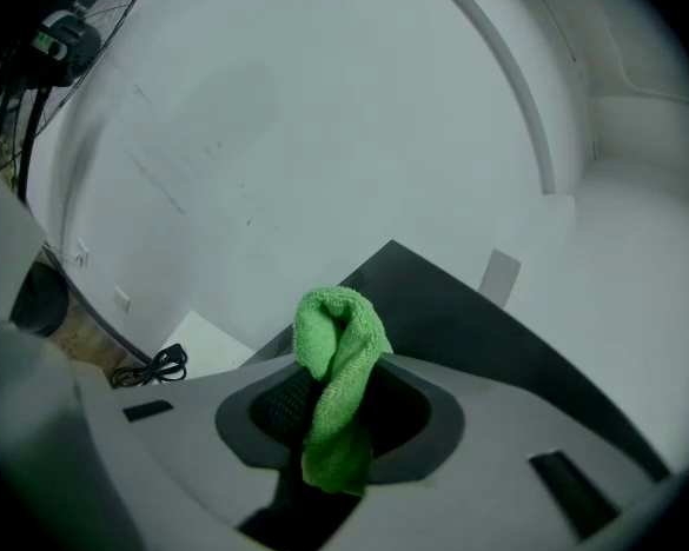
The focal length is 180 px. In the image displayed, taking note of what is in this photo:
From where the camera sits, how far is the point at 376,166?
0.431m

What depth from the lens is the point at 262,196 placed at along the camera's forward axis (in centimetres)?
41.1

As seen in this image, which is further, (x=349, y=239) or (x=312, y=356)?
(x=349, y=239)

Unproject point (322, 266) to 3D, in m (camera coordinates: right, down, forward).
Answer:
(-0.067, -0.026, 0.530)

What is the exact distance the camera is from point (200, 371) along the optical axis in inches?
12.35

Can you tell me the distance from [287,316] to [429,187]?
2.022 feet

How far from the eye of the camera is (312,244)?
495 mm

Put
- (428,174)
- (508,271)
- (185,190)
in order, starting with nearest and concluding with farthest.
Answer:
(185,190)
(428,174)
(508,271)

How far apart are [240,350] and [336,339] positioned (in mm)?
495

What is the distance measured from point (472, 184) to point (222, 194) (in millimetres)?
789

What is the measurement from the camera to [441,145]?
425mm

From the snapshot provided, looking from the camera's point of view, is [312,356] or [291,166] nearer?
[312,356]

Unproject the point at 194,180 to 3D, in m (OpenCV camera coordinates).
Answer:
(-0.395, -0.247, 0.349)

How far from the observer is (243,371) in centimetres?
7.2

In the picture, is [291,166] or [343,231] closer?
[291,166]

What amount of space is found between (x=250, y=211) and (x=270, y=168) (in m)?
0.122

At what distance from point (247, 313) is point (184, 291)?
23.2cm

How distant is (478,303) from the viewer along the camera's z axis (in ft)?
0.396

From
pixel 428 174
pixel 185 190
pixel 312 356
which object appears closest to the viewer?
pixel 312 356

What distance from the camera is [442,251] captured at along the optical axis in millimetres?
596

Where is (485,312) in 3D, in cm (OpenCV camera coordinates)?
(10.5, 2.8, 11.1)

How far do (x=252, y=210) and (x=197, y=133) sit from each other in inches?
10.26

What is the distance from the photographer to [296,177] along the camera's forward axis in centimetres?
40.7
